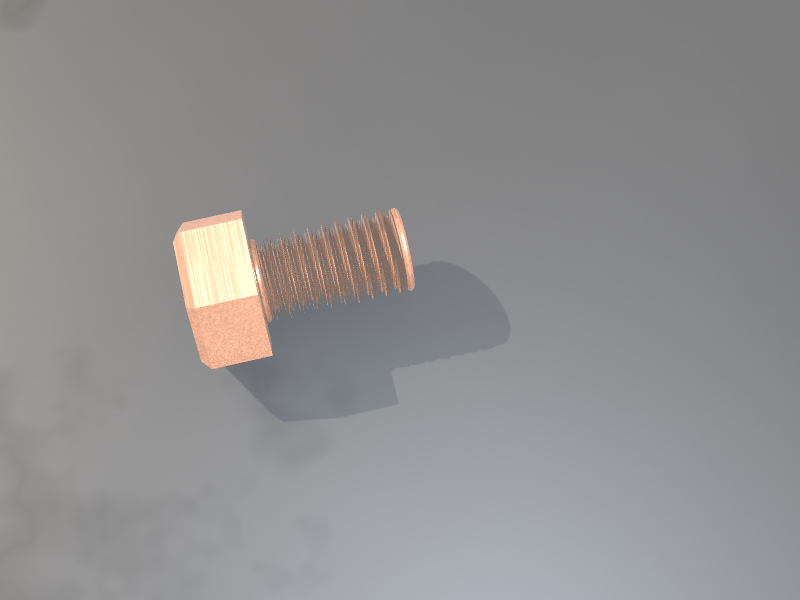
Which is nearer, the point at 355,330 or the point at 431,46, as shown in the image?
the point at 355,330

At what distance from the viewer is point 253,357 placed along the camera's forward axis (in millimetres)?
323

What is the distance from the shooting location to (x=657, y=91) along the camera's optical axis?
363 millimetres

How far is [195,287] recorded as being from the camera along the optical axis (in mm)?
313

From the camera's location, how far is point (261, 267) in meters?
0.321

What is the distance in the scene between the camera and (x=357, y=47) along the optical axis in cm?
36.8

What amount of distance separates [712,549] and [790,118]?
4.32 inches

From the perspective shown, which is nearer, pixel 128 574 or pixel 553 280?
pixel 128 574

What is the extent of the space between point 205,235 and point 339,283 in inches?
1.25

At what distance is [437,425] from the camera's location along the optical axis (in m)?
0.335

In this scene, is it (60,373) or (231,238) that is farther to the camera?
(60,373)

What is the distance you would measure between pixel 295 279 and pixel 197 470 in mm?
49

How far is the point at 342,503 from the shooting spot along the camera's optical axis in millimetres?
329

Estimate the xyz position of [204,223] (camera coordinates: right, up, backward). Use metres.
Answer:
(-0.043, 0.017, -0.324)

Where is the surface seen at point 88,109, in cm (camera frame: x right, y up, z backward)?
(-7.7, 4.7, -36.2)

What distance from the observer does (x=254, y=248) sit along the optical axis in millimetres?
324

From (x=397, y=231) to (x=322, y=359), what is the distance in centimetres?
3.7

